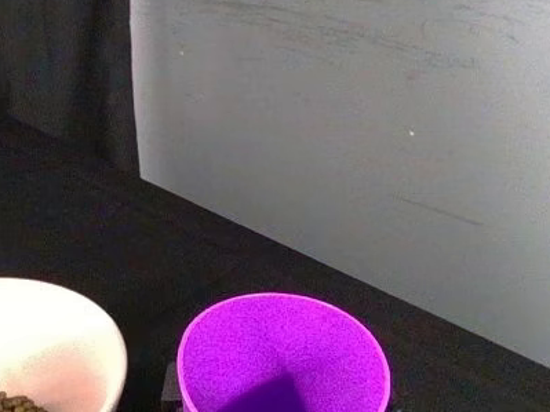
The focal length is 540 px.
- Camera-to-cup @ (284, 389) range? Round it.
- 7 inches
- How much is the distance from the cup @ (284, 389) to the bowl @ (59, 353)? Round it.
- 6 inches
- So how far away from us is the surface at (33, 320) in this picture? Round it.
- 11 inches
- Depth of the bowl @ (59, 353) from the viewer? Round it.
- 11 inches
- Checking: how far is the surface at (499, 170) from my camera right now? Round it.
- 26 inches
